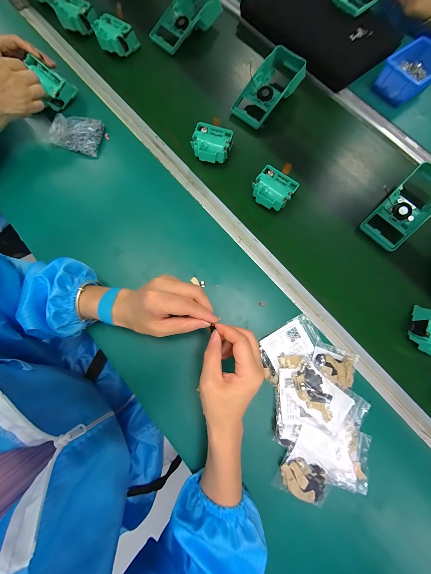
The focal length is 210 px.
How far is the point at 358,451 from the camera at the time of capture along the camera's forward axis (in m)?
0.318

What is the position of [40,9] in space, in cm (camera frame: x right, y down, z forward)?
(-41.0, -65.1, 48.1)

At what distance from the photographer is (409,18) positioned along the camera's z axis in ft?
1.707

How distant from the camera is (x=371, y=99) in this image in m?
0.500

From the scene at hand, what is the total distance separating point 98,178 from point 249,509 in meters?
0.632

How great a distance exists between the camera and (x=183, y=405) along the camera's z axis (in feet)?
1.162

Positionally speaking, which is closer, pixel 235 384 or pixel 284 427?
pixel 235 384

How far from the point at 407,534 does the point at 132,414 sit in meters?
0.471

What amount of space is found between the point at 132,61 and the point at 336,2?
0.504 metres

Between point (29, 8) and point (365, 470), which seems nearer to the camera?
point (365, 470)

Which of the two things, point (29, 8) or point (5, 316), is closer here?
point (5, 316)

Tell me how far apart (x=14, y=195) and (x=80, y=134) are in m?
0.183

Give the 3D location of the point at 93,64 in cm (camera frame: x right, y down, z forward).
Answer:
(-30.0, -54.8, 50.4)

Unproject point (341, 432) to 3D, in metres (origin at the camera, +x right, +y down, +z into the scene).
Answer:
(0.188, 0.218, 0.305)

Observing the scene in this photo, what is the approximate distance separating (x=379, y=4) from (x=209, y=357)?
91.1 cm

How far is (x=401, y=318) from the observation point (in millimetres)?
386

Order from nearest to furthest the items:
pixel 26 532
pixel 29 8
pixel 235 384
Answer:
pixel 26 532
pixel 235 384
pixel 29 8

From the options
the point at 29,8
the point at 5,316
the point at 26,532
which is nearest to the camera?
the point at 26,532

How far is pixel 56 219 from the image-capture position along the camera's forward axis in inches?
18.23

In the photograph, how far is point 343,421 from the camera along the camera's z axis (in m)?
0.309

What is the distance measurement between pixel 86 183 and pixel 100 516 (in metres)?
0.547

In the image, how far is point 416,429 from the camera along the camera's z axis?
329mm

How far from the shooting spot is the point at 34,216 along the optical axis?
445 millimetres
